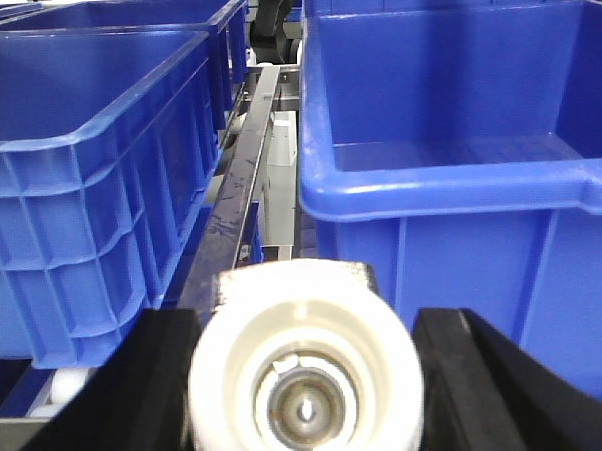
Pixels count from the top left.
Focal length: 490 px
what is distance between pixel x=379, y=110 and pixel x=531, y=134
[m] Roughly is fine.
about 0.21m
What is the range offset of pixel x=73, y=13 behind pixel x=531, y=134? [m] Roughly is fine.
about 0.30m
What's the z-distance of pixel x=557, y=274 from the camera? [m] Roughly is fine.
about 0.26m
Relative to the camera, is pixel x=96, y=357 farther off than pixel x=379, y=110?
no
how far pixel x=237, y=31 from pixel x=557, y=274
[m] Roughly is fine.
about 0.71m
Let me know the depth of pixel x=6, y=216. [m] Roughly is fine.
about 0.28m
From the camera, how far is pixel x=237, y=31? [m] Roughly is fine.
about 0.82m
Tell me the distance between pixel x=73, y=13 and pixel x=6, y=216. [m] Roughly is fine.
about 0.85m
